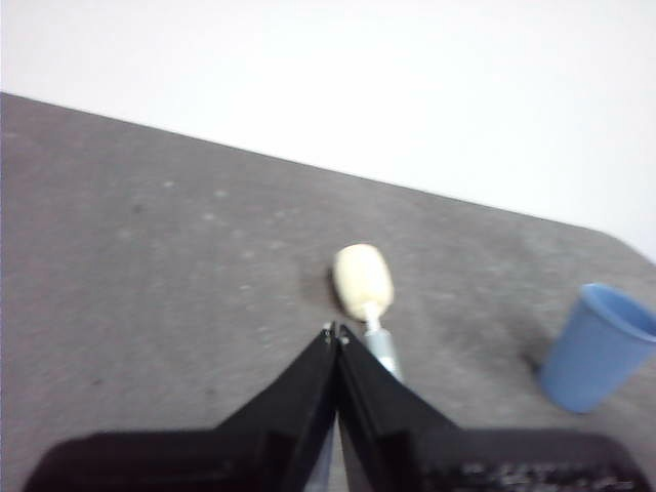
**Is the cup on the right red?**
No, it's blue.

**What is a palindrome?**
A palindrome is a word or phrase that reads the same forwards and backwards.

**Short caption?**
Gripper over a dark speckled tabletop

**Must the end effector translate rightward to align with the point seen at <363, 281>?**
Yes.

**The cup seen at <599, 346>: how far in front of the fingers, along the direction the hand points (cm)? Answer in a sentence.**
That'd be 25.6 centimeters.

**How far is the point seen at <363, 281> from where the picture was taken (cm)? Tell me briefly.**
Close to 45.4 centimeters.

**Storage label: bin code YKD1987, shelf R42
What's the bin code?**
YKD1987

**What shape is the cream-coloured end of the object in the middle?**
Rounded, like an egg

